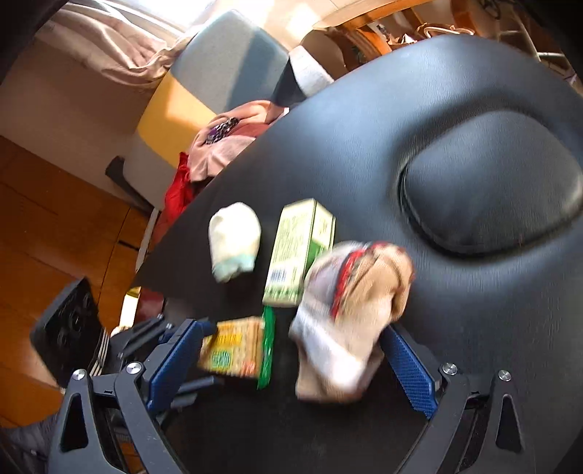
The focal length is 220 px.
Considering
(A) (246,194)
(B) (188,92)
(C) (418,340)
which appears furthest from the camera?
(B) (188,92)

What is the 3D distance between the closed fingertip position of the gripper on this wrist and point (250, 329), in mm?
49

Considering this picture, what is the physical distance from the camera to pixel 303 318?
11.4cm

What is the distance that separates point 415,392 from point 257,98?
3.041 ft

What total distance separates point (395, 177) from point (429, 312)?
101 mm

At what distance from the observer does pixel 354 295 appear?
0.096 meters

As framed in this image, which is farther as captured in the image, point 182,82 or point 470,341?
point 182,82

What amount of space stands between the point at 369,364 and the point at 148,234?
1.356m

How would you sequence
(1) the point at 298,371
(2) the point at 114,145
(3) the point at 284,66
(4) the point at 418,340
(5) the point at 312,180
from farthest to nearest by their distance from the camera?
(2) the point at 114,145
(3) the point at 284,66
(5) the point at 312,180
(1) the point at 298,371
(4) the point at 418,340

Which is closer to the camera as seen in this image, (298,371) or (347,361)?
(347,361)

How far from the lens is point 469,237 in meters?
0.097

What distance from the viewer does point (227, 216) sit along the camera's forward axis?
211mm

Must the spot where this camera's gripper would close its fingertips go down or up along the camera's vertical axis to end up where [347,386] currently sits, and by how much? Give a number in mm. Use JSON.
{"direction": "down", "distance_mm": 24}

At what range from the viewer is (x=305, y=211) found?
0.148m

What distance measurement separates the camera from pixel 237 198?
0.308 m

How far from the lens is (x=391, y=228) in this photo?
138 mm

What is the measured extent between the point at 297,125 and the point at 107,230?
174.1cm

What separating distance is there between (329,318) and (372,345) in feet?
0.081

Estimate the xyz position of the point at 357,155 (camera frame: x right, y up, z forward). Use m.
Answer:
(0.059, 0.089, 0.179)

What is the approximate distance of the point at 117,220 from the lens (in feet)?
4.506

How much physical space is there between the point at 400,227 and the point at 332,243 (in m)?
0.053

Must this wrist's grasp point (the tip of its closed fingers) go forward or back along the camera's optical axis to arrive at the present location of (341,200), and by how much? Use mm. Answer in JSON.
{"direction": "forward", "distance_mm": 46}

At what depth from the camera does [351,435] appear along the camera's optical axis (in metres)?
0.098

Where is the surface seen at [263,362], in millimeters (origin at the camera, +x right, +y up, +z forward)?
(-20, -77, 149)

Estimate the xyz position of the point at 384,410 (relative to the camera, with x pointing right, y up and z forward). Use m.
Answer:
(0.052, -0.086, 0.094)

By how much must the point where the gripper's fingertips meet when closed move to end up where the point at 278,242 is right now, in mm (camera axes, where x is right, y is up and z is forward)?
(-10, 45, 27)

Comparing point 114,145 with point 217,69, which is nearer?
point 217,69
